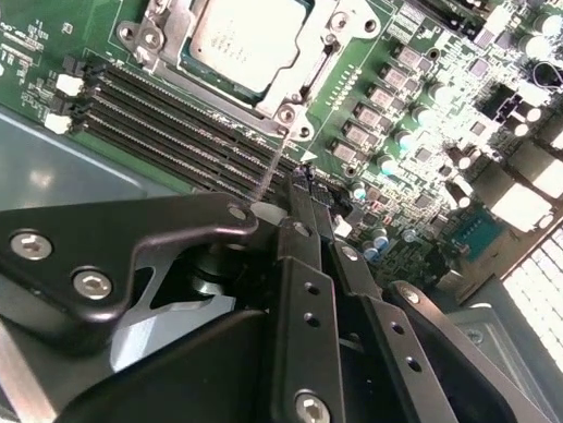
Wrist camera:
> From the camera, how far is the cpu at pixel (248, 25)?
About 18.7 cm.
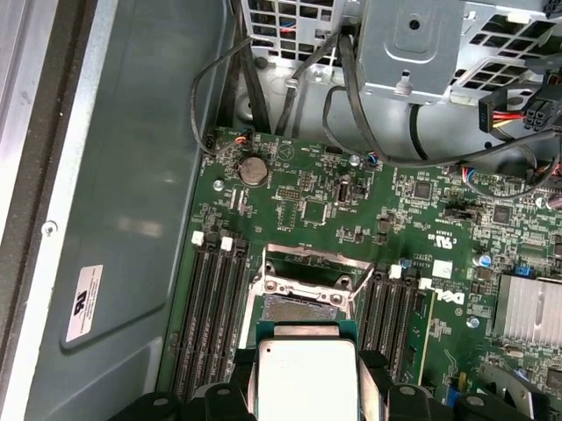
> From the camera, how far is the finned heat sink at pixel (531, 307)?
About 22.9 cm.
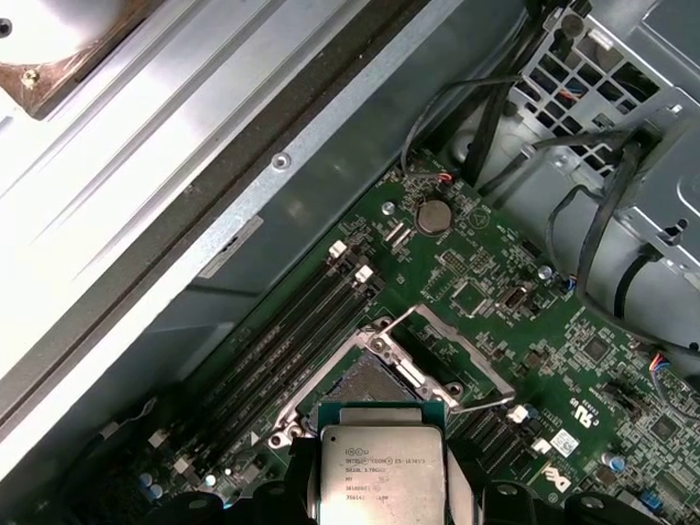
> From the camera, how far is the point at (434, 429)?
About 14.4 cm.
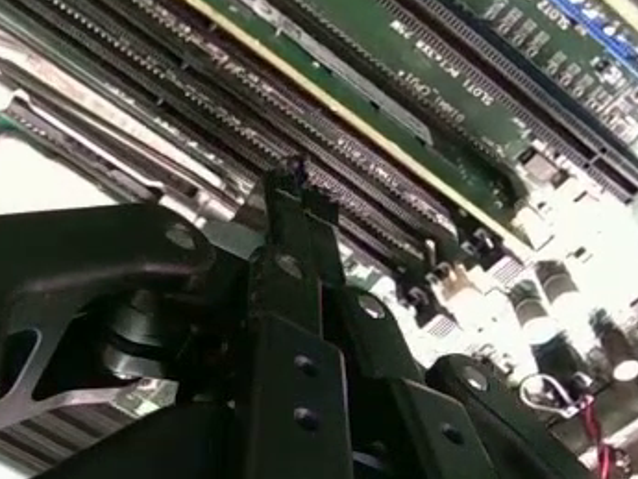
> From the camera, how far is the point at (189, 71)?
About 15.5 cm.
